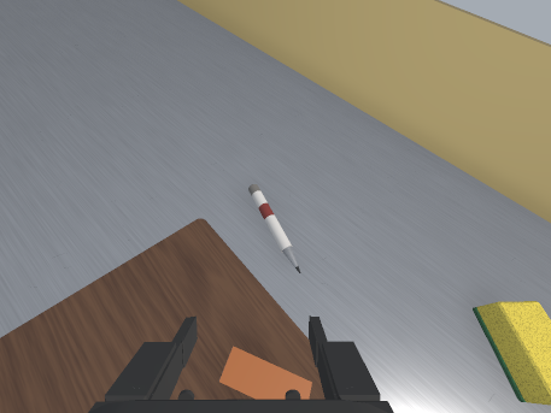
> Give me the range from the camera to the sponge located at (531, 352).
26.8 cm
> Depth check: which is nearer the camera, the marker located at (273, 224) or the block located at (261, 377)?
the block
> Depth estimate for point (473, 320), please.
31.7 cm
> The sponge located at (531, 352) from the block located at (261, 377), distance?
29.9 cm
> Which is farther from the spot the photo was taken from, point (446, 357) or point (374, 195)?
point (374, 195)
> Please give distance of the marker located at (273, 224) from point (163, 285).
15.1 cm
